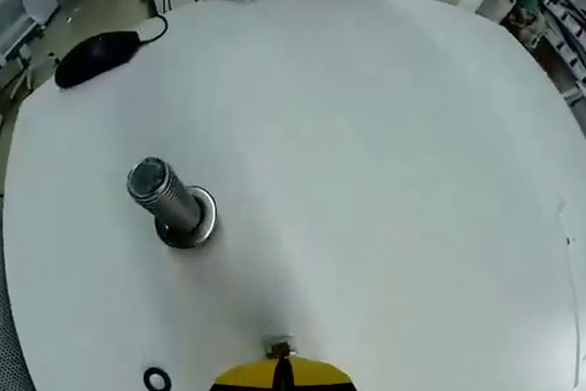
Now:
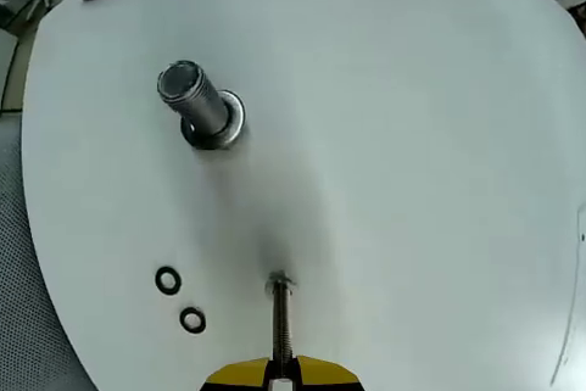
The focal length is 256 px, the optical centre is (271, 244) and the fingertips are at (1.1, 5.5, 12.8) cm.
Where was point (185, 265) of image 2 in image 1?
[171, 364]
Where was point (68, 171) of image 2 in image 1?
[51, 271]
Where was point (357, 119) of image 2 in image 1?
[323, 193]
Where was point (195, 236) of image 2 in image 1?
[177, 334]
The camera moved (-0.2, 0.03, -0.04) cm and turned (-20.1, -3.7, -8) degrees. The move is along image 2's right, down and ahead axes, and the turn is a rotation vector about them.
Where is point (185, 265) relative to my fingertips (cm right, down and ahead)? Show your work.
Match in image 1: (171, 364)
Lens distortion: too large to triangulate
Estimated depth ≈ 15.7 cm
Right of the camera ≈ -5.5 cm
Down from the camera ≈ 1.3 cm
From the fingertips = (right, down, depth) − fingertips = (-5.5, 1.3, 15.7) − (1.1, 5.5, 12.8) = (-6.6, -4.2, 2.9) cm
Would closing now pinch that exact spot? no
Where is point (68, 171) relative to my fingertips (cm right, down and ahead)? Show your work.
Match in image 1: (51, 271)
Lens distortion: too large to triangulate
Estimated depth ≈ 14.8 cm
Right of the camera ≈ -16.0 cm
Down from the camera ≈ -5.8 cm
From the fingertips = (right, down, depth) − fingertips = (-16.0, -5.8, 14.8) − (1.1, 5.5, 12.8) = (-17.1, -11.3, 2.0) cm
Would closing now pinch that exact spot? no
